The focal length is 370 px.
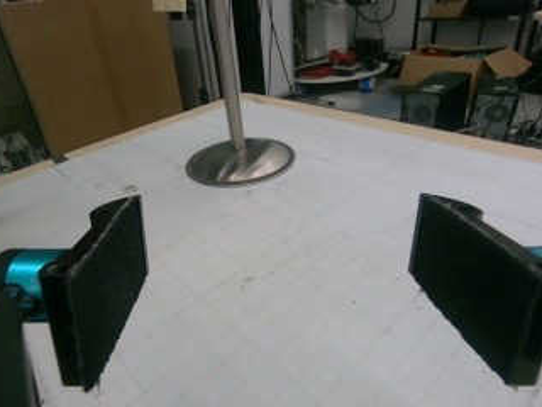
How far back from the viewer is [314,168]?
0.466 metres

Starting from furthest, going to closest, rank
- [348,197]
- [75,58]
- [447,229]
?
[75,58]
[348,197]
[447,229]

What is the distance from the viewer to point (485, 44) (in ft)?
10.982

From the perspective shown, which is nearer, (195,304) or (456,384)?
(456,384)

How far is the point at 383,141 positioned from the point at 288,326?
34.2 cm

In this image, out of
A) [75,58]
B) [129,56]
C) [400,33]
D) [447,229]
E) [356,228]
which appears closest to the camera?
[447,229]

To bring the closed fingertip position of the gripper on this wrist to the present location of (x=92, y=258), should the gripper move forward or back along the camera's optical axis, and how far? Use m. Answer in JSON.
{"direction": "back", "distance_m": 0.043}

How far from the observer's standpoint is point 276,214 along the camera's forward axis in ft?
1.258

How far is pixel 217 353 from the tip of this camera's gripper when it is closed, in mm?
164

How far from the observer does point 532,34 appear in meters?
2.858

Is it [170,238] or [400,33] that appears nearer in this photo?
[170,238]

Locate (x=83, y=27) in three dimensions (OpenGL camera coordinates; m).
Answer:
(-0.875, 0.820, -1.642)

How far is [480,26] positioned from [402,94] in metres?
2.155

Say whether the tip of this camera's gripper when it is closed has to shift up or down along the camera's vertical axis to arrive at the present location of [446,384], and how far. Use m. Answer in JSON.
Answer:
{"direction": "down", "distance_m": 0.097}

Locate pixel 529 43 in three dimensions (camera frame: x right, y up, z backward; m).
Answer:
(1.906, 1.189, -2.881)

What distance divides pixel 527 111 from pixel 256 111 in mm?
2167

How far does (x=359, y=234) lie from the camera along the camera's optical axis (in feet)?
1.129

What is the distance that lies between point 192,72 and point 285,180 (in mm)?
2191

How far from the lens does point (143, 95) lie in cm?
196.2

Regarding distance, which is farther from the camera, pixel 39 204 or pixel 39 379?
pixel 39 204

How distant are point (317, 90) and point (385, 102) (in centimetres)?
60.9

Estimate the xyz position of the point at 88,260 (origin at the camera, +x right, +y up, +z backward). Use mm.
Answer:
(-35, -11, -69)

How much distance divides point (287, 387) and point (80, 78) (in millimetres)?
1883

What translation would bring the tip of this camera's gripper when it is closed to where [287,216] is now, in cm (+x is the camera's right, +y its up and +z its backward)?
(1.6, -0.7, -26.5)

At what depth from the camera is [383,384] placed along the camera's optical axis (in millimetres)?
220

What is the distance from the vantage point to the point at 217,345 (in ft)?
0.815

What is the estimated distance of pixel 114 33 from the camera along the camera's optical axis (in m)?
1.751
